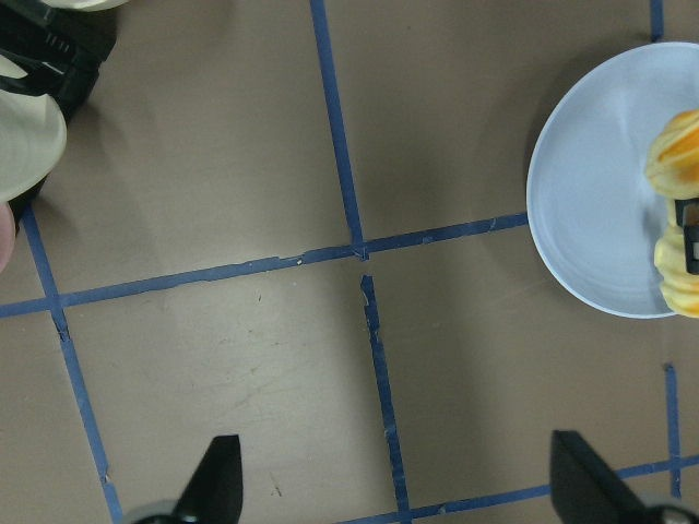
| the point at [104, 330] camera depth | 40 cm. |
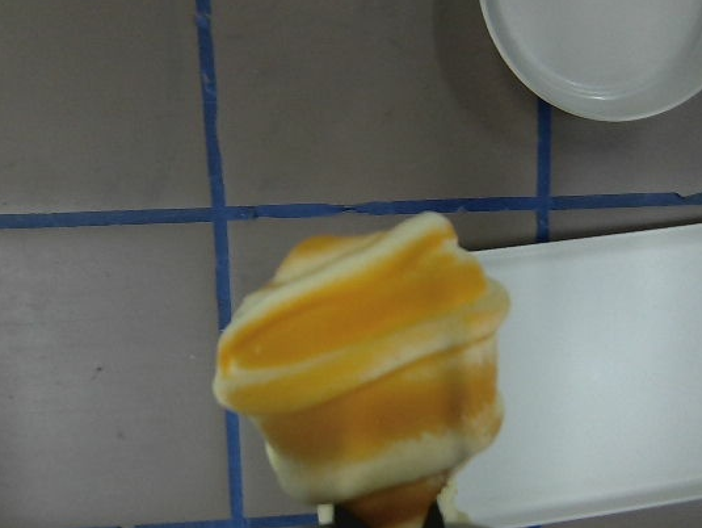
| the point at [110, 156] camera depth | 42 cm. |
